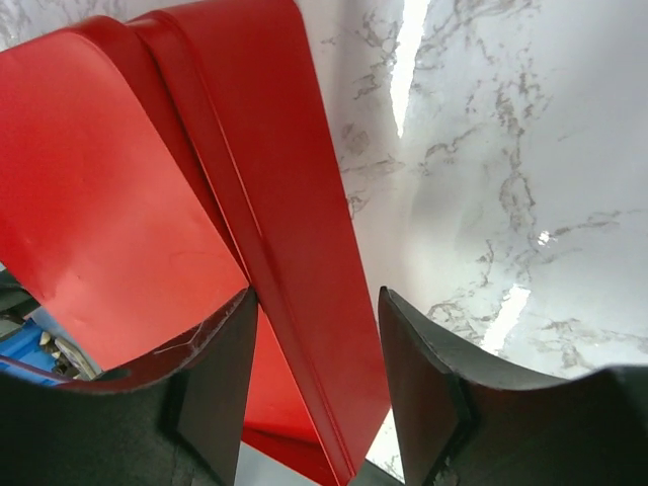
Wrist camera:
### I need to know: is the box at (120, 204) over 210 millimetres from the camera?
Nope

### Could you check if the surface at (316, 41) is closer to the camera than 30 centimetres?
Yep

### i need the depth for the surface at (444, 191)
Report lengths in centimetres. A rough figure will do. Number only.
15

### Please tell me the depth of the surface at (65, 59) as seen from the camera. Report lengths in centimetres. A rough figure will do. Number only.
11

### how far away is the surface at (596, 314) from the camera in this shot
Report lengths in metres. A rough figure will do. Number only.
0.15

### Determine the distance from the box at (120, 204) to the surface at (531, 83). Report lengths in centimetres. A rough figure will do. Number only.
14

